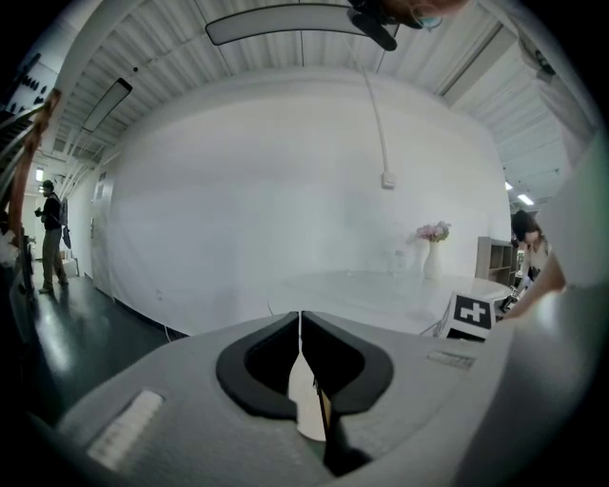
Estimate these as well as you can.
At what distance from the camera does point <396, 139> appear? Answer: 81.9 cm.
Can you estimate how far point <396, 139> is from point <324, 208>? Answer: 79.5 cm.
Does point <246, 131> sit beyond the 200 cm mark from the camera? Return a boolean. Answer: False
